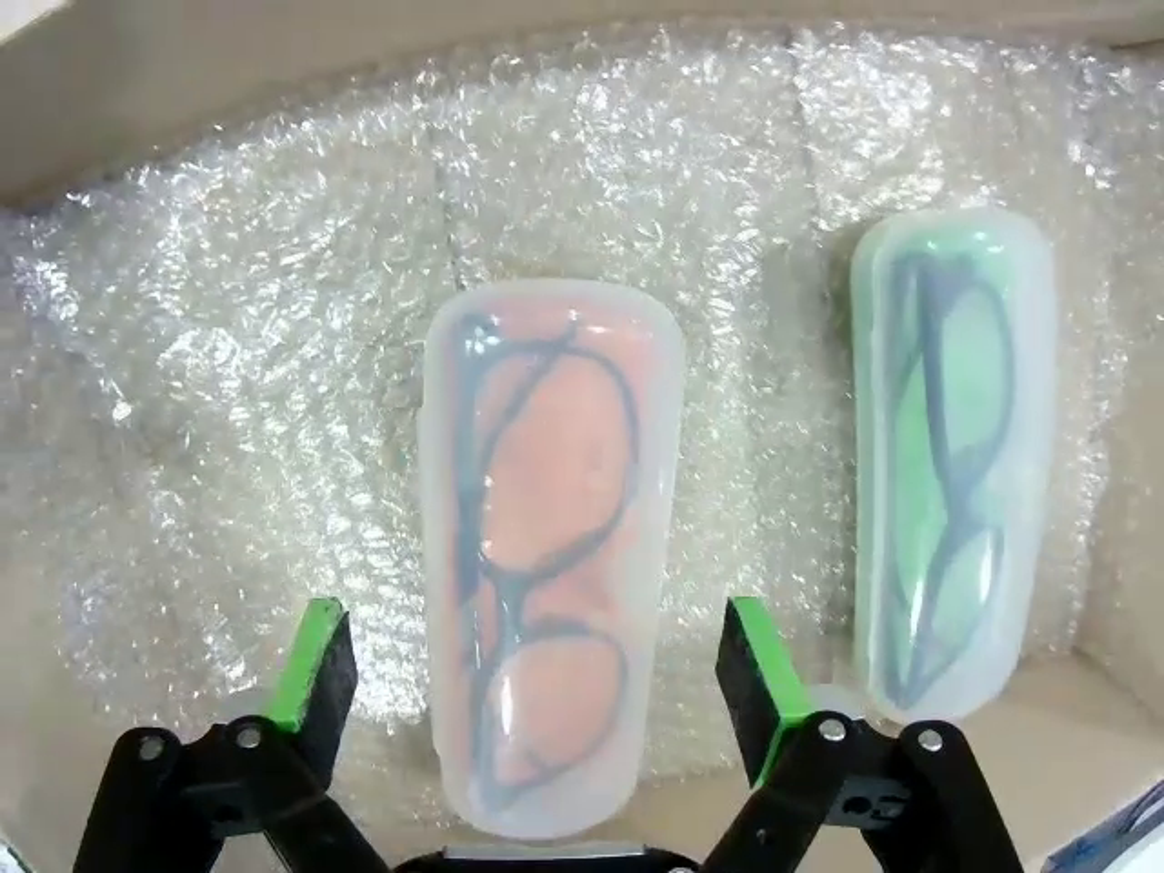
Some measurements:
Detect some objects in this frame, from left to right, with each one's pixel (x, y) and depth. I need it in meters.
- cardboard box: [90, 86], 0.084 m
- clear bubble wrap: [210, 351], 0.160 m
- black eyeglasses: [497, 377], 0.169 m
- orange cloth: [564, 466], 0.178 m
- black eyeglasses: [941, 602], 0.172 m

